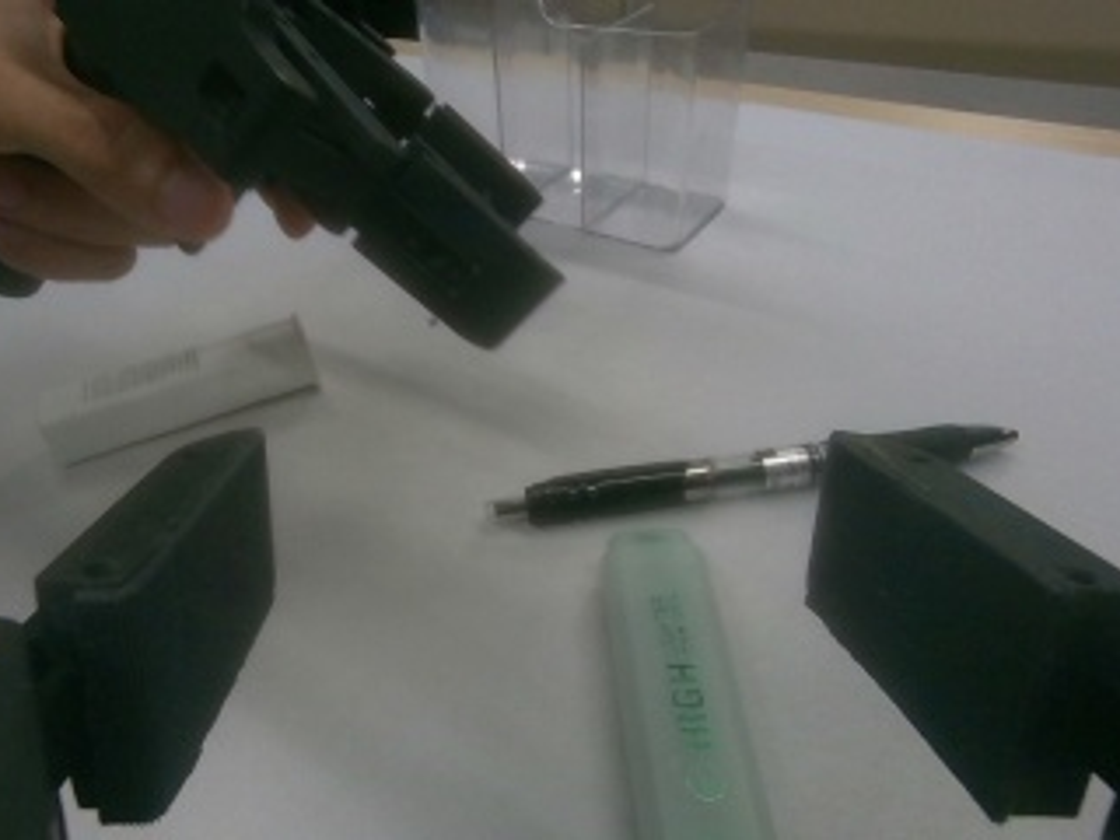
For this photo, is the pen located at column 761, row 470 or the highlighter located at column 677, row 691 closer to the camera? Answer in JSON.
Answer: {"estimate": "highlighter"}
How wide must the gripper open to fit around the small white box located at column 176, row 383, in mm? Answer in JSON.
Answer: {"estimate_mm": 24}
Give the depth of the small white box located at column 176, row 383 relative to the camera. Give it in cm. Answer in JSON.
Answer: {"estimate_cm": 24.6}
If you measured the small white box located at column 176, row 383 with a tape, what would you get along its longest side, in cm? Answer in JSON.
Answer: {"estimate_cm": 8.7}
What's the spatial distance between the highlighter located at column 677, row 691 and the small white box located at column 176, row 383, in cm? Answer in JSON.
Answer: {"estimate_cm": 17.8}
